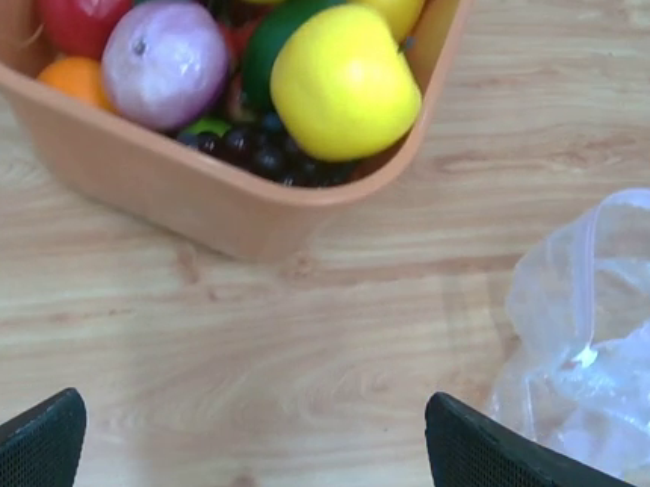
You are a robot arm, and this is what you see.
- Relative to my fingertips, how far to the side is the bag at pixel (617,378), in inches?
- 9.4 inches to the right
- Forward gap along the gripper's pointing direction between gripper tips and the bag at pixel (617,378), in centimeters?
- 14.4 centimeters
